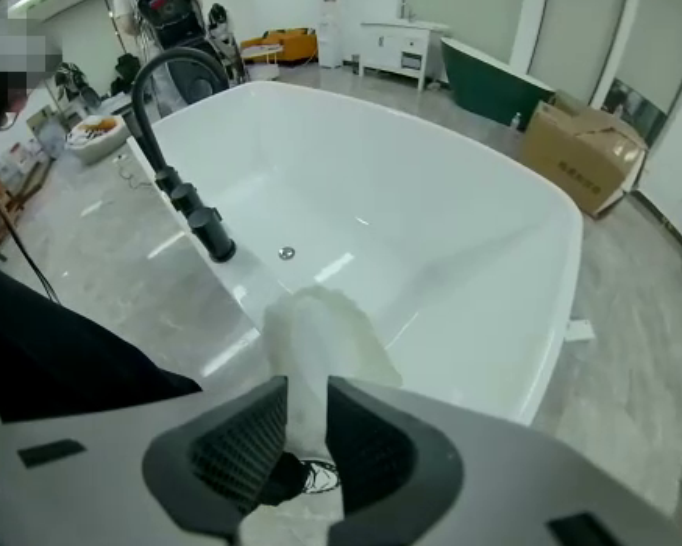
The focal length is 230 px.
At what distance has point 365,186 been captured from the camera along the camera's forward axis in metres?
0.90

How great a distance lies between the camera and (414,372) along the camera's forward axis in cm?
65.3

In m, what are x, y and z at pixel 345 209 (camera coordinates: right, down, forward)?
(0.024, -0.282, 1.034)

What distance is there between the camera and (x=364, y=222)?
3.279 ft

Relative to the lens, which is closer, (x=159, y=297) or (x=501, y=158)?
(x=501, y=158)

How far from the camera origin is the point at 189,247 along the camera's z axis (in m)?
1.08

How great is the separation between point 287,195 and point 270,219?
0.557 ft

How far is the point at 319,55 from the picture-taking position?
3.13 metres

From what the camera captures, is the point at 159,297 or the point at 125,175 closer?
the point at 159,297

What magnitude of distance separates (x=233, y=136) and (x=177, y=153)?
11.83 inches

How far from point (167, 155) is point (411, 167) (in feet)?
3.43

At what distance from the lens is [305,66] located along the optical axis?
332.2 centimetres

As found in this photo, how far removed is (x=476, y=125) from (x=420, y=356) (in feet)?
7.83

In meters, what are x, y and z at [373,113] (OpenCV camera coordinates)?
(0.127, -0.548, 0.718)

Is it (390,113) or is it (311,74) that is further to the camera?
(311,74)

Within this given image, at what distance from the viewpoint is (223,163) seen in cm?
104.3

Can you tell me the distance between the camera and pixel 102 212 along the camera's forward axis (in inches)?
46.92

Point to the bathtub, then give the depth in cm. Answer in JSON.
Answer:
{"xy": [465, 245], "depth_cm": 74.8}
